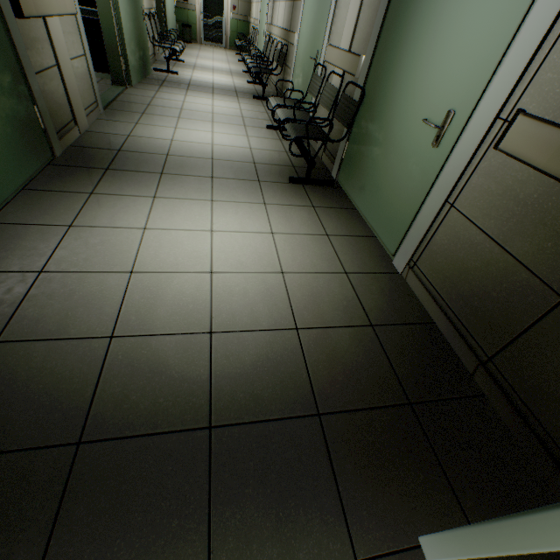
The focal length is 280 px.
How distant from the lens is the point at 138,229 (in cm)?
213

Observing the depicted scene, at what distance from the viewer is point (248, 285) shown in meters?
1.88

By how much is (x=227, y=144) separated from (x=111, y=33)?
3.01 metres

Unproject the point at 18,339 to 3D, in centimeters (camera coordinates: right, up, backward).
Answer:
(-128, -29, -137)

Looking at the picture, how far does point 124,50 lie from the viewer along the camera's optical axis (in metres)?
4.71

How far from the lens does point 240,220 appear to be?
8.02 ft

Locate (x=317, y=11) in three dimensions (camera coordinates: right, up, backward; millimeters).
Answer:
(535, 3861, -4031)

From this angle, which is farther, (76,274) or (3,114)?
(3,114)

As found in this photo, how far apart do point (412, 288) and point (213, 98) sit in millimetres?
5450

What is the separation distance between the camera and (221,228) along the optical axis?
2.31m

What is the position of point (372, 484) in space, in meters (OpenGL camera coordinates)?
(0.38, -0.84, -1.16)

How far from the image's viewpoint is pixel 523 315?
1376 millimetres

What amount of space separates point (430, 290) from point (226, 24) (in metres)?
15.0

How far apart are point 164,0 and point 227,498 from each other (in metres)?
12.3

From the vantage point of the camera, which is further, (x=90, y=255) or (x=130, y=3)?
(x=130, y=3)

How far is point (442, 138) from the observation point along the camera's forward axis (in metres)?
1.84

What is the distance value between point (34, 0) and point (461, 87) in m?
3.45

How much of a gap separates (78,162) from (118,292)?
194 cm

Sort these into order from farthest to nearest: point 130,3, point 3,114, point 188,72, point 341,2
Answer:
1. point 188,72
2. point 130,3
3. point 341,2
4. point 3,114

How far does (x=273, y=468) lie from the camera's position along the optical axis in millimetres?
1143

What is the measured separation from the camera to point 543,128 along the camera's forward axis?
125 centimetres

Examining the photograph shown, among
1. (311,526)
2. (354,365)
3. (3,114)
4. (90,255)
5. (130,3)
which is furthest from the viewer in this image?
(130,3)

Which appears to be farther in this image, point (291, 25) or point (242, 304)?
point (291, 25)
